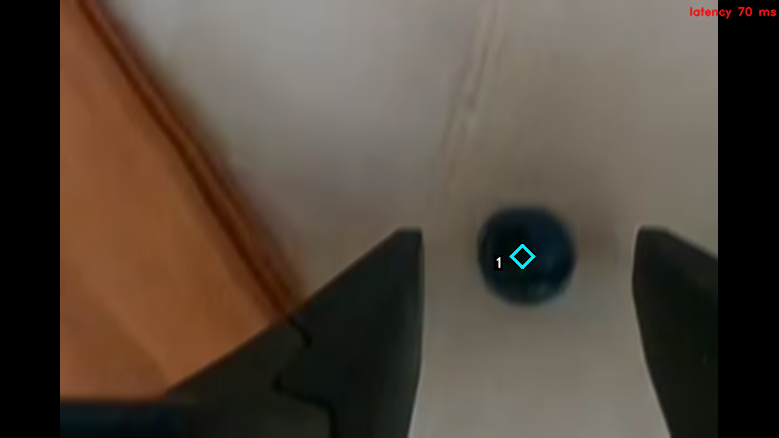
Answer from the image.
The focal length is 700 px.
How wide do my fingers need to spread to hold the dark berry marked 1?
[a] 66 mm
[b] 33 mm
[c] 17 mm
[c] 17 mm

